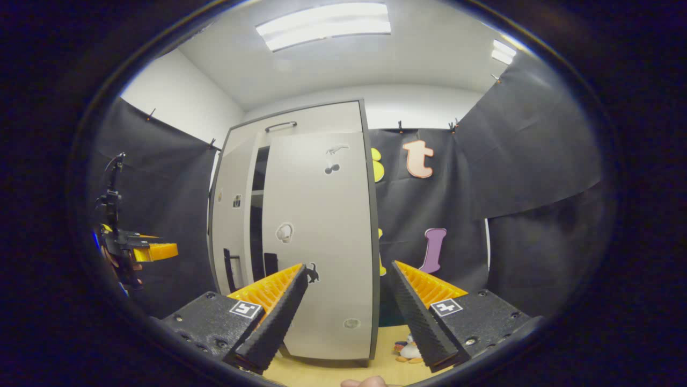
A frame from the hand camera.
The surface at (312, 80) or the surface at (389, 162), farther from camera?

The surface at (312, 80)

Find the depth of the surface at (428, 82). Give it in m.

1.41 m

depth of the surface at (262, 106)
Give it in m.

1.71 m

the surface at (217, 178) further from lens than the surface at (294, 93)
Reply YES or NO.

NO

From where this photo was taken, how far away is the surface at (454, 98) in m?

1.28 m

